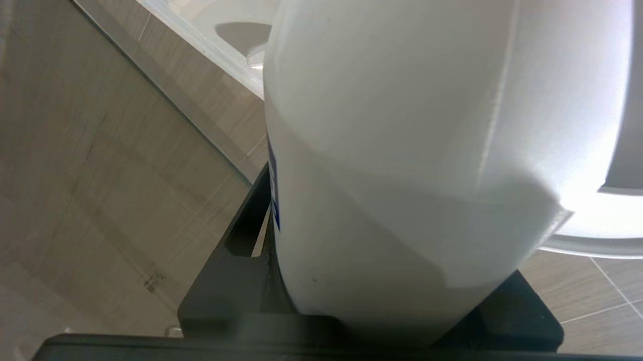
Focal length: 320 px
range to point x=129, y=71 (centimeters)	60
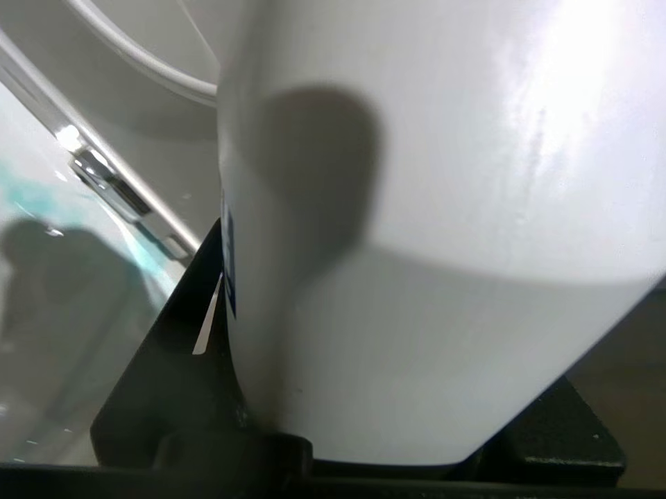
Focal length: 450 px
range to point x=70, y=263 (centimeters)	28
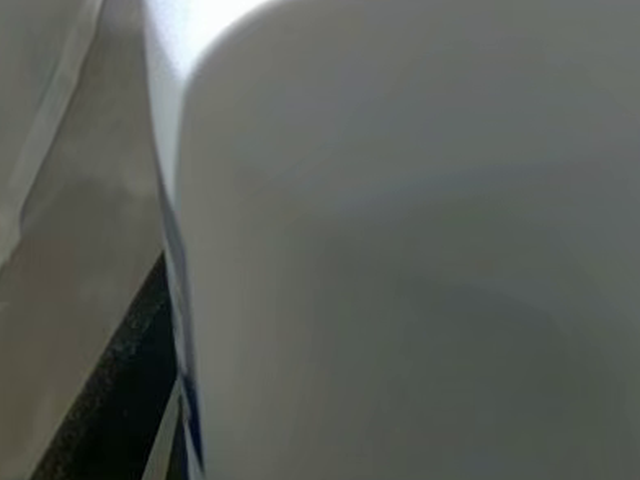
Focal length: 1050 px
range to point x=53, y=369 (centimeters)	28
